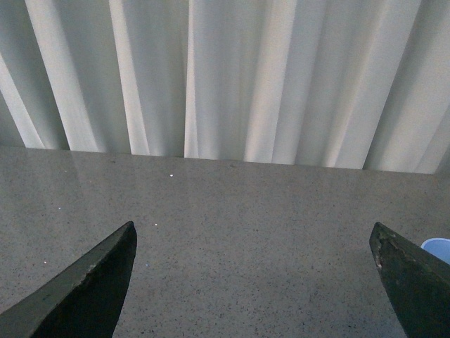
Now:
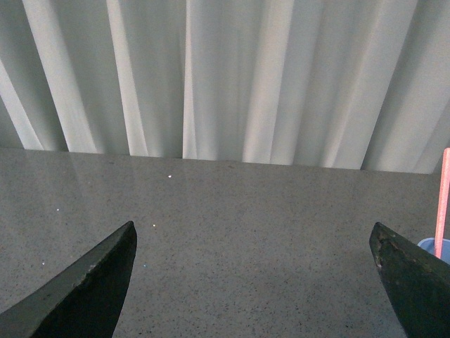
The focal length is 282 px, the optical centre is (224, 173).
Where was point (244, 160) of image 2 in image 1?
[246, 159]
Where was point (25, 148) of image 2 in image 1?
[27, 146]
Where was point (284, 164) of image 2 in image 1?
[286, 163]
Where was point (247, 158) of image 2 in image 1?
[248, 157]
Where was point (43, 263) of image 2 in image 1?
[45, 261]
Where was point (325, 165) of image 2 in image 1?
[327, 164]
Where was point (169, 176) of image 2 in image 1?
[171, 175]
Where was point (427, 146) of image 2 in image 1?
[429, 146]
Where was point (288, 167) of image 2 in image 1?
[290, 167]
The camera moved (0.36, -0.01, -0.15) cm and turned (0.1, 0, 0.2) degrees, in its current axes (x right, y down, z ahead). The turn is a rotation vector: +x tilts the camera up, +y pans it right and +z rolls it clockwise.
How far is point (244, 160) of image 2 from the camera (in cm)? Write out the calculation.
Match in image 1: (246, 159)
Lens distortion: small
Corrected for the turn = (246, 159) rotated by (-0.1, 0, -0.2) degrees = (246, 159)
Disparity in x = 246 - 244 = 2 px, too small to triangulate
Depth by eye ≈ 70.4 cm
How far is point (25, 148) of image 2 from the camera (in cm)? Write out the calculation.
Match in image 1: (27, 146)
Lens distortion: small
Corrected for the turn = (27, 146) rotated by (-0.1, 0, -0.2) degrees = (27, 147)
Disparity in x = 27 - 25 = 2 px, too small to triangulate
Depth by eye ≈ 73.4 cm
